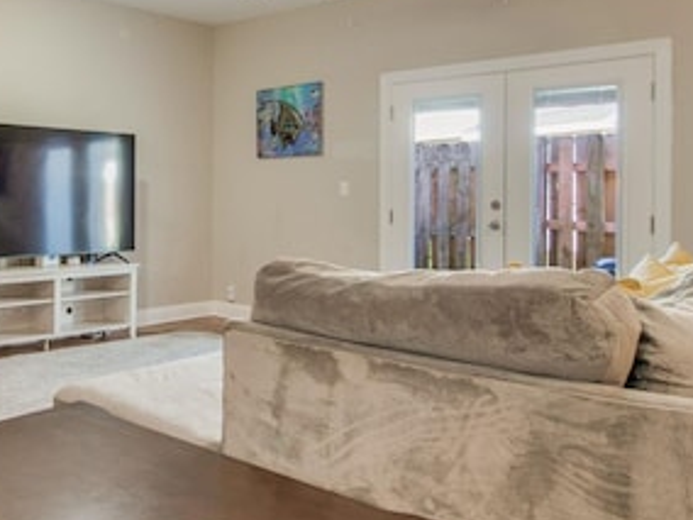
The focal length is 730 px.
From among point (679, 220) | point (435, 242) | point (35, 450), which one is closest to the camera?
point (35, 450)

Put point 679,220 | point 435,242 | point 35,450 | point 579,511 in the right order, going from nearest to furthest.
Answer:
point 579,511 < point 35,450 < point 679,220 < point 435,242

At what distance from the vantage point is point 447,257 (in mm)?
5376

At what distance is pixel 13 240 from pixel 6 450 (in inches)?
135

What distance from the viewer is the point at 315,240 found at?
6.01 metres

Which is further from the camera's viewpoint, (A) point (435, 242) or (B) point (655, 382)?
(A) point (435, 242)

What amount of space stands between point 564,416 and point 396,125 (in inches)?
173

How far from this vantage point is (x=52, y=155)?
191 inches

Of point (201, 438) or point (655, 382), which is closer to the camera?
point (655, 382)

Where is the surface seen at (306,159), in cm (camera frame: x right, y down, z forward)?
(-36, -83, 601)

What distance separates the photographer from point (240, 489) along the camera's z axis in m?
1.49

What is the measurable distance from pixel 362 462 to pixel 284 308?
39 centimetres

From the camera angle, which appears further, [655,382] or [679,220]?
[679,220]

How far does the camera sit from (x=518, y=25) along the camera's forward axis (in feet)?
16.4

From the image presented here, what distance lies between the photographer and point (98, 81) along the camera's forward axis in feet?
18.0

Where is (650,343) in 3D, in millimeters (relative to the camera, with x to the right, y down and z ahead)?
(508, 139, 1419)

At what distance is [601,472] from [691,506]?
0.12 metres

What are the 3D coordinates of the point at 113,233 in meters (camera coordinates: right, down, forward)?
(-1.77, -0.20, 5.30)

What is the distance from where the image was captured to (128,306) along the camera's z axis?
5.32m

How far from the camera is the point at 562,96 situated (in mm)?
4896

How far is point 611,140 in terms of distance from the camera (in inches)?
188

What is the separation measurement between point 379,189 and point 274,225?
1.08 metres

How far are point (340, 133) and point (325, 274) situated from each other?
4.24 meters
